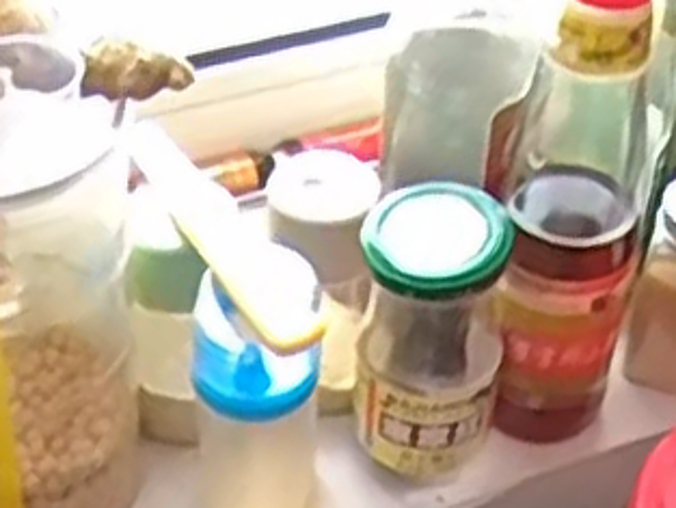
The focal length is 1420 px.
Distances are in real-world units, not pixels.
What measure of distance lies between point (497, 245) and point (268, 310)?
9.2cm

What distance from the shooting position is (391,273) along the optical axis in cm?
54.9

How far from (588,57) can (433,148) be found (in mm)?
93

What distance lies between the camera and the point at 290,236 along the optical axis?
22.92 inches

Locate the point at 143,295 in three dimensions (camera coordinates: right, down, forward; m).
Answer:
(-0.079, 0.017, 0.584)

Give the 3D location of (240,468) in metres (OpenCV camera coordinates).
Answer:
(-0.040, 0.088, 0.588)

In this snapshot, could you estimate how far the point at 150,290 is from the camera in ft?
1.902

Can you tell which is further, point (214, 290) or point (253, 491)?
point (253, 491)

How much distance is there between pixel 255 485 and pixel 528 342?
0.130 meters

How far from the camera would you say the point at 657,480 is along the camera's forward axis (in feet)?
1.853

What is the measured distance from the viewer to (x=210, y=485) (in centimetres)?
59.1

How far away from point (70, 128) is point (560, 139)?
0.281 m

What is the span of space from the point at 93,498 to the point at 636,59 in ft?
0.896

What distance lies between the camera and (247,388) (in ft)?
1.767

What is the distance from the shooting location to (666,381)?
66.3cm

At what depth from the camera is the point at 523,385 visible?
2.041 feet

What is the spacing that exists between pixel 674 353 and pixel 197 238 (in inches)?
9.38

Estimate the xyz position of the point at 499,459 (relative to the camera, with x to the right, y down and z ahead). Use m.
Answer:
(0.072, 0.092, 0.632)

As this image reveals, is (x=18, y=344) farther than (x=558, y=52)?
Yes

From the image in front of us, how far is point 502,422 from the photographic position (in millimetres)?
639

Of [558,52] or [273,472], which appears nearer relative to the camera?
[558,52]
